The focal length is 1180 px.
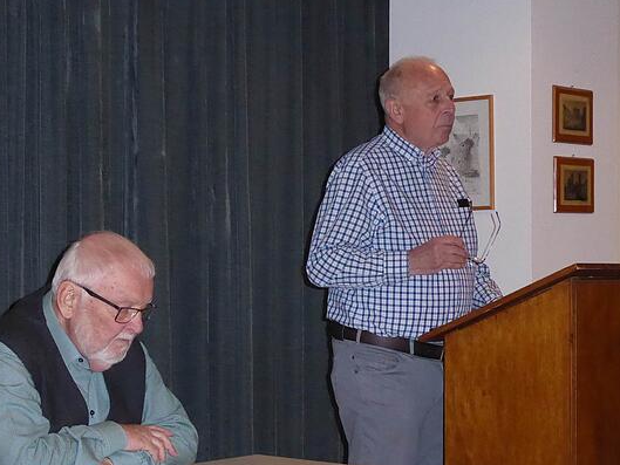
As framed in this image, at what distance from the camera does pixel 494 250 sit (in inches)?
195

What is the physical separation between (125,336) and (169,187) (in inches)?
67.7

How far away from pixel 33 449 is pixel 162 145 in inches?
80.5

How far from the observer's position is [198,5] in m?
4.49

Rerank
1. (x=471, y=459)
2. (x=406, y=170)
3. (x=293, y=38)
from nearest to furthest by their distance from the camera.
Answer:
1. (x=471, y=459)
2. (x=406, y=170)
3. (x=293, y=38)

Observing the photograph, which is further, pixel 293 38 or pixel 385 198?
pixel 293 38

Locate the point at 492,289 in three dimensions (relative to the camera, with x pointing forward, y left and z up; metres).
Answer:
(3.84, -0.59, -0.19)

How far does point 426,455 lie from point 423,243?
2.10 ft

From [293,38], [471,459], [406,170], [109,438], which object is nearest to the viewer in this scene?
[109,438]

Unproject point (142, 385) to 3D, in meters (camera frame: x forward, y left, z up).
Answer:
(2.86, 0.41, -0.37)

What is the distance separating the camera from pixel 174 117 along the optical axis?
4370 mm

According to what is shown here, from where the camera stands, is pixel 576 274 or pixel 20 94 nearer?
pixel 576 274

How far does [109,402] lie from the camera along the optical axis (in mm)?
2775

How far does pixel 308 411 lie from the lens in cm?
494

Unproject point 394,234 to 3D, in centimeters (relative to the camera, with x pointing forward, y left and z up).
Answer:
(364, -26, -1)

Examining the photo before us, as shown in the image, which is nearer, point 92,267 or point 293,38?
point 92,267

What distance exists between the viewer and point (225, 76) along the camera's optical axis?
4.58m

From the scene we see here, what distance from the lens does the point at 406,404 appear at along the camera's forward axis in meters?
3.51

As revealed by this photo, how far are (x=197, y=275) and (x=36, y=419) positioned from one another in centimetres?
197

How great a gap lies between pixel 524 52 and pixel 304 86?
916 millimetres

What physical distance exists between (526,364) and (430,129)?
39.4 inches

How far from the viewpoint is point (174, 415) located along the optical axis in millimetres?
2900

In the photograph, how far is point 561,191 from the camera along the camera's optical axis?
4.96m
